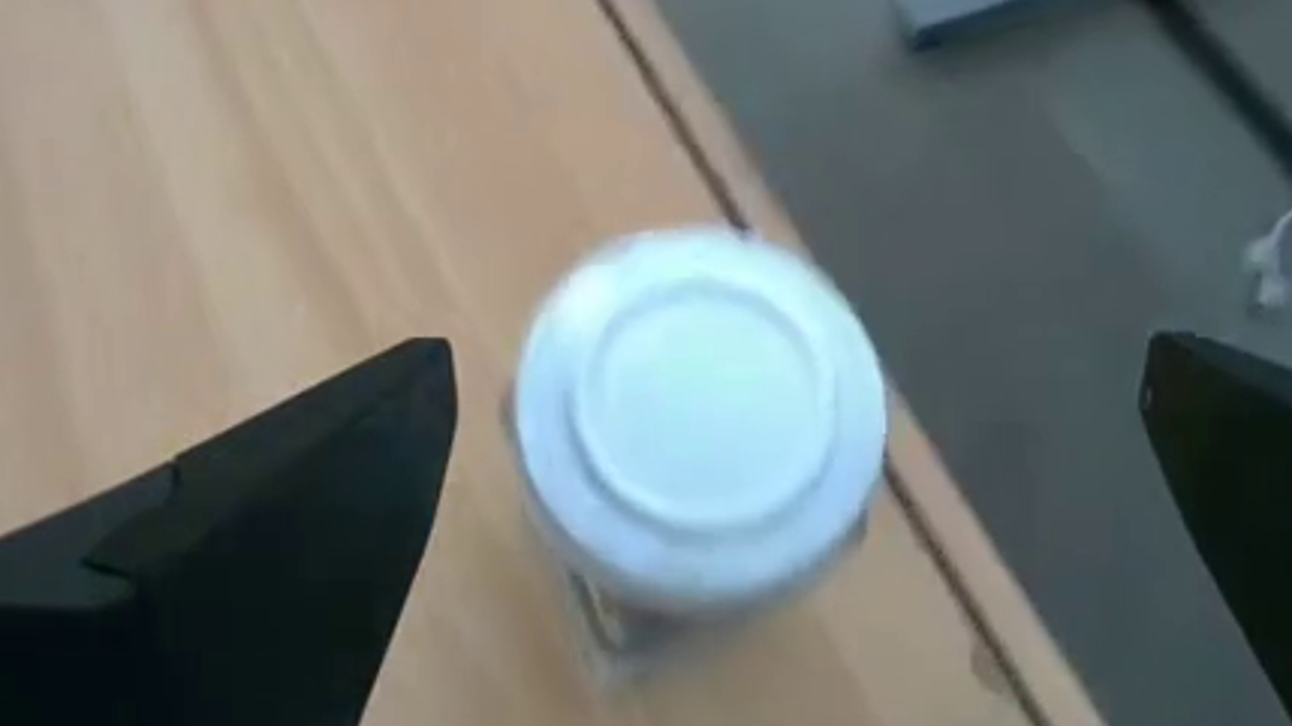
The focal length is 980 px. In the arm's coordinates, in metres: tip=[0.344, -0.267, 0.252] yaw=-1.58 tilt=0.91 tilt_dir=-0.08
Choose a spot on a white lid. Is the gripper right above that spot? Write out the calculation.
White lid: at (697, 393)
Where the gripper would land: (791, 412)
Gap right in the image: about -0.011 m
Gap up in the image: about 0.003 m
Image right, in the arm's axes = (cos(yaw), sin(yaw)) = (cos(-1.58), sin(-1.58)) = (-0.009, -1.000)
Image up, in the arm's axes = (-sin(yaw), cos(yaw)) = (1.000, -0.009)
Move = gap right * image right + gap up * image up = -0.011 * (-0.009, -1.000) + 0.003 * (1.000, -0.009) = (0.003, 0.011) m
New position = tip + move = (0.344, -0.267) + (0.003, 0.011) = (0.347, -0.256) m
Length of the move = sqrt(0.003^2 + 0.011^2) = 0.011 m
Lined up (within 0.02 m)? 0.011 < 0.02, so yes
